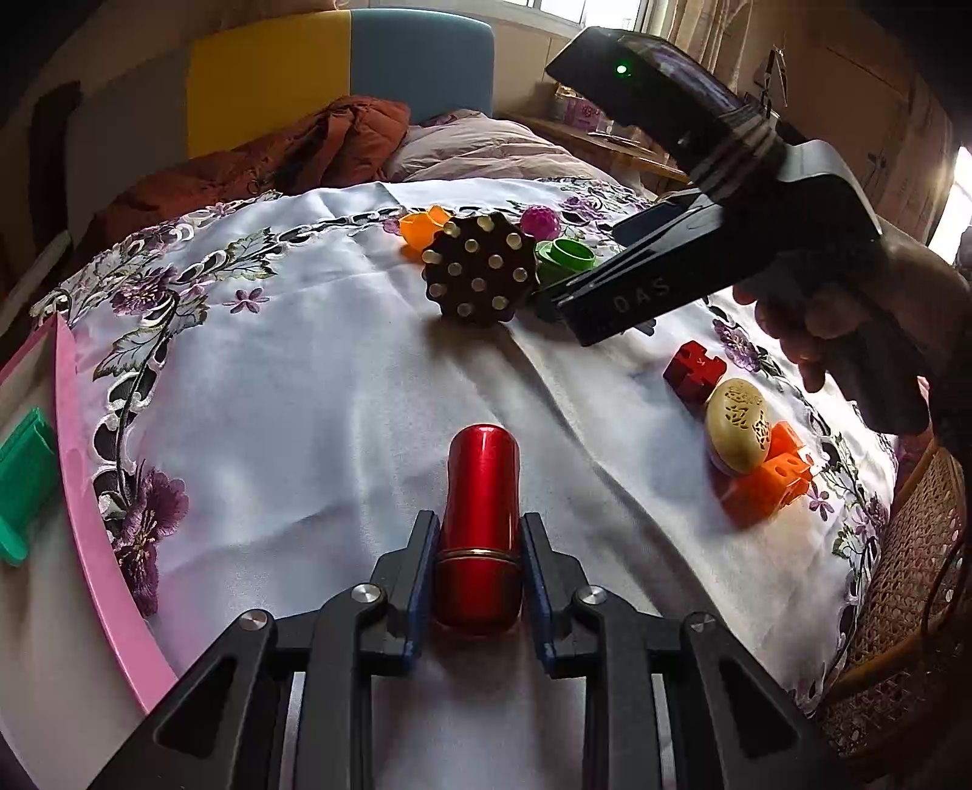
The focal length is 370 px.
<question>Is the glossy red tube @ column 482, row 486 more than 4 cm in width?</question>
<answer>no</answer>
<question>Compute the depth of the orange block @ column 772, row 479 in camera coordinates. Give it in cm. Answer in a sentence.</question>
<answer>The z-distance from the camera to the orange block @ column 772, row 479 is 13.6 cm.</answer>
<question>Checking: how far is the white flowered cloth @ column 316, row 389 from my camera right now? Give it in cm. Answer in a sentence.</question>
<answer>The distance between the lens and the white flowered cloth @ column 316, row 389 is 15.2 cm.</answer>
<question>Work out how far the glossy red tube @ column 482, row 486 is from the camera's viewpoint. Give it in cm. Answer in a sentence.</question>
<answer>Relative to the camera, the glossy red tube @ column 482, row 486 sits at a depth of 11.2 cm.</answer>
